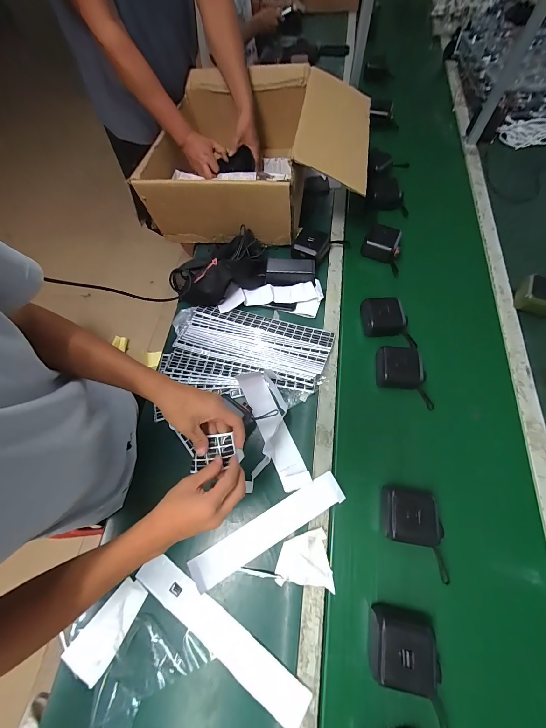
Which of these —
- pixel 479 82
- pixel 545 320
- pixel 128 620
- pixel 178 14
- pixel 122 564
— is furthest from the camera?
pixel 479 82

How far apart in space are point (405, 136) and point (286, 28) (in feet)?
2.163

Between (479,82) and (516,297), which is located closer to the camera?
(516,297)

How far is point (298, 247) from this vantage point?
0.766 metres

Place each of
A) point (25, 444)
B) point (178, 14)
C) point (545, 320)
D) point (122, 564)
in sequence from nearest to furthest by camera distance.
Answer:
point (25, 444), point (122, 564), point (545, 320), point (178, 14)

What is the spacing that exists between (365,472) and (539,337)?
0.542 m

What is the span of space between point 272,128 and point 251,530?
1167 millimetres

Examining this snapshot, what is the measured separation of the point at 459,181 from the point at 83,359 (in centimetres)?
129.3

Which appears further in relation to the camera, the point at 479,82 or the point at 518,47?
the point at 479,82

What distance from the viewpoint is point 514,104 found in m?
0.913

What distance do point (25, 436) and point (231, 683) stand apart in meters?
0.508

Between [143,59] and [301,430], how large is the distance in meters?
0.945

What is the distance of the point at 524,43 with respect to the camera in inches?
31.34

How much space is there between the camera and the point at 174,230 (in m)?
0.787

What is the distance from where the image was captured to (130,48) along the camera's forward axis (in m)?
0.642

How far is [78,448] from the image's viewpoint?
0.368 metres

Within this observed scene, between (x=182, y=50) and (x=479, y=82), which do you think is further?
(x=479, y=82)

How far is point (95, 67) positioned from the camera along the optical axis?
0.744 metres

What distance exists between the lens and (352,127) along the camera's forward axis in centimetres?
78.7

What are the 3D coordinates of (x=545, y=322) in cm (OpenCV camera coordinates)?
(66.4, -10.0, 66.4)

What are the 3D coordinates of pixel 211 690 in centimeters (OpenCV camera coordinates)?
(-9.9, 53.0, 44.4)

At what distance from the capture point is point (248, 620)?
1.568ft

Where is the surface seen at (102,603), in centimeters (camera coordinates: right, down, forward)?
(-30.3, 42.7, 49.6)
